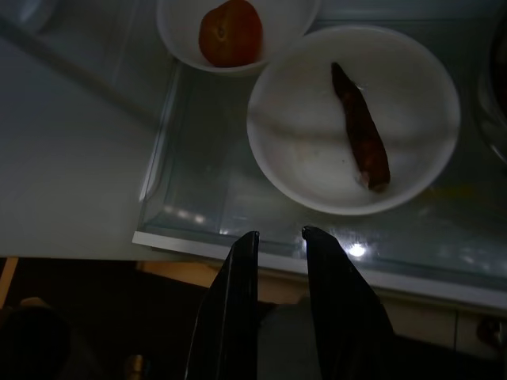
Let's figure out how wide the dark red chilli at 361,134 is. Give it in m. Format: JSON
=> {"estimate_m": 0.022}
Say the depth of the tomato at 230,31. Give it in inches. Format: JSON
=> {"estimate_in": 11.1}
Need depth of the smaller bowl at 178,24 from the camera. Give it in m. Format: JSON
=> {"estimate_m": 0.309}
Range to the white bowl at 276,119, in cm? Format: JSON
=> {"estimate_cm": 27.9}
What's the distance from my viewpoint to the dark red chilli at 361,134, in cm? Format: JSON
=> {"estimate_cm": 26.1}
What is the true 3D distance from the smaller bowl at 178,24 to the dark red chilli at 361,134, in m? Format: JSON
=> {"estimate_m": 0.203}
